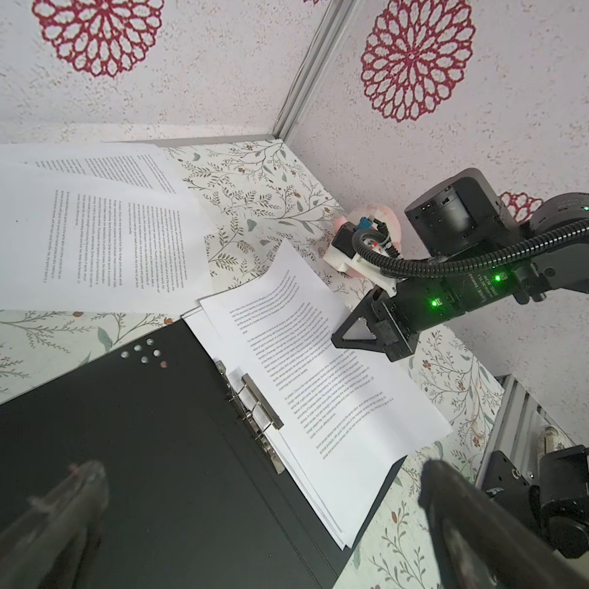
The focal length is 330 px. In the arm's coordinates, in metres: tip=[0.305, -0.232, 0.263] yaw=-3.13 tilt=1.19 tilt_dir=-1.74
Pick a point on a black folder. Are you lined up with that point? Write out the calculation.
Black folder: pixel (207, 520)
Going straight down, the gripper lands at: (140, 550)
Offset right in the image ≈ 0.055 m
Offset up in the image ≈ 0.022 m
Image right, in the arm's axes = (cos(yaw), sin(yaw)) = (cos(-3.13), sin(-3.13)) = (-1.000, -0.012)
Image up, in the arm's axes = (-sin(yaw), cos(yaw)) = (0.012, -1.000)
Move = offset right * image right + offset up * image up = 0.055 * (-1.000, -0.012) + 0.022 * (0.012, -1.000) = (-0.055, -0.023) m
New position = tip + move = (0.305, -0.232) + (-0.055, -0.023) = (0.250, -0.255) m
Distance to move = sqrt((-0.055)^2 + (-0.023)^2) = 0.060 m
Lined up (within 0.02 m)? 0.060 >= 0.02, so no
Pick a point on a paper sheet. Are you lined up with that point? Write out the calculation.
Paper sheet: pixel (43, 240)
Going straight down, the gripper lands at: (140, 550)
Offset right in the image ≈ -0.175 m
Offset up in the image ≈ 0.275 m
Image right, in the arm's axes = (cos(yaw), sin(yaw)) = (cos(-3.13), sin(-3.13)) = (-1.000, -0.012)
Image up, in the arm's axes = (-sin(yaw), cos(yaw)) = (0.012, -1.000)
Move = offset right * image right + offset up * image up = -0.175 * (-1.000, -0.012) + 0.275 * (0.012, -1.000) = (0.178, -0.273) m
New position = tip + move = (0.305, -0.232) + (0.178, -0.273) = (0.483, -0.505) m
Distance to move = sqrt(0.178^2 + (-0.273)^2) = 0.326 m
Lined up (within 0.02 m)? 0.326 >= 0.02, so no
